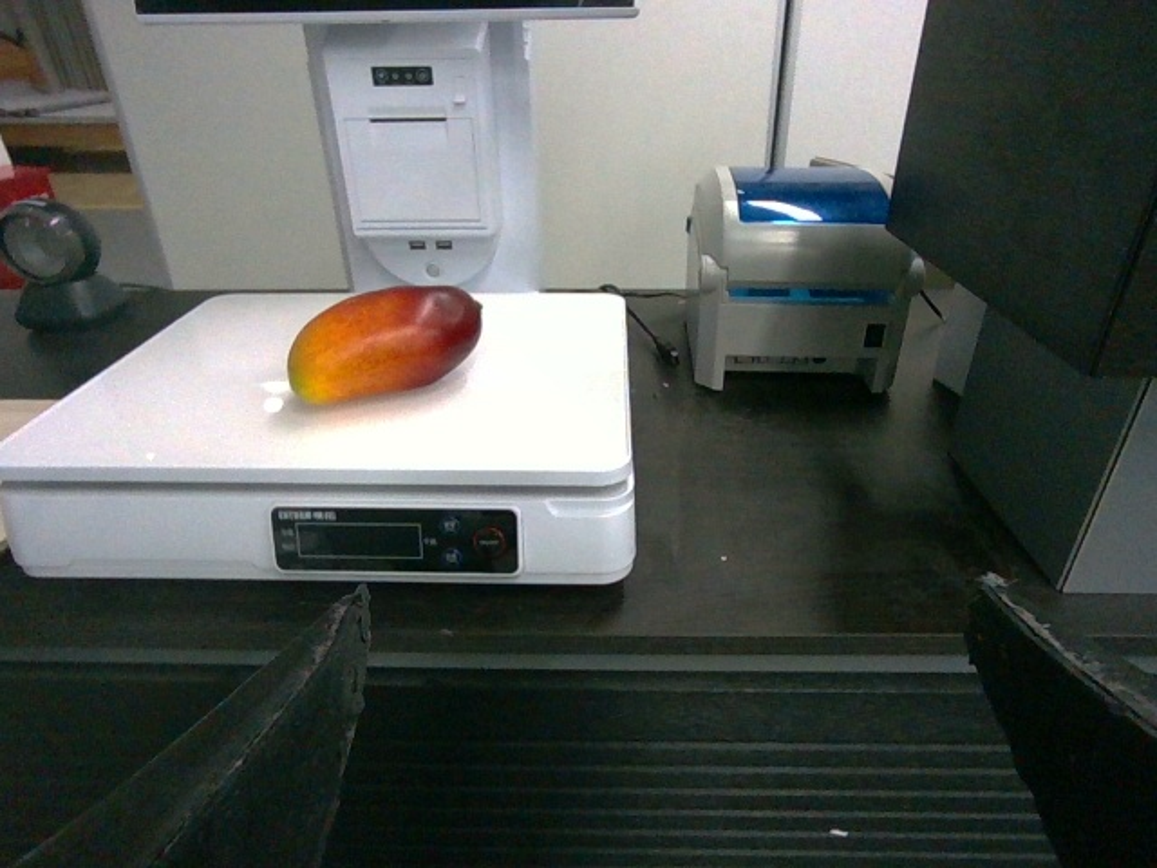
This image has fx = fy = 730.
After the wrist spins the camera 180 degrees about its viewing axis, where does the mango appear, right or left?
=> Right
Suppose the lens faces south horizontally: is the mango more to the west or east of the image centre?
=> East
